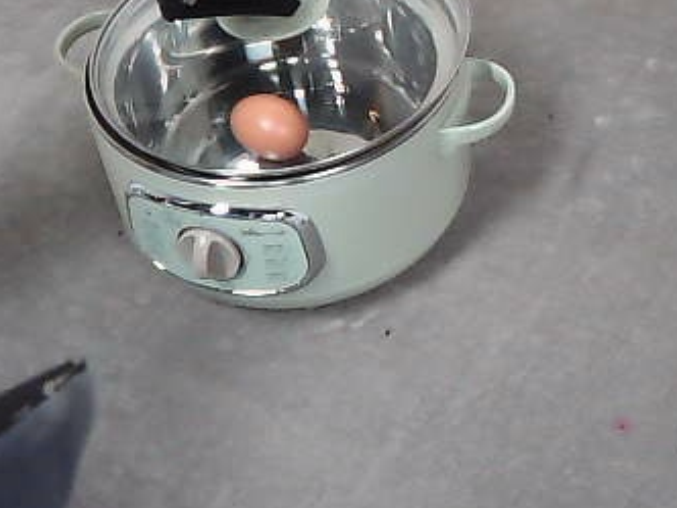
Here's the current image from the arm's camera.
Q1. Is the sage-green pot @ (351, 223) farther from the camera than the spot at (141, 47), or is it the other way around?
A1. The spot at (141, 47).

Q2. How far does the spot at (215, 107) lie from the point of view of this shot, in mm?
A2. About 661 mm.

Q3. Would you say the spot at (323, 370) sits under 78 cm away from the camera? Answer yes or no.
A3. Yes.

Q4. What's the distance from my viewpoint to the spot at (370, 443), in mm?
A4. About 550 mm.

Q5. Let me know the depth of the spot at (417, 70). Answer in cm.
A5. About 60.5 cm.

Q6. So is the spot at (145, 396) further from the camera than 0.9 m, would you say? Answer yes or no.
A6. No.

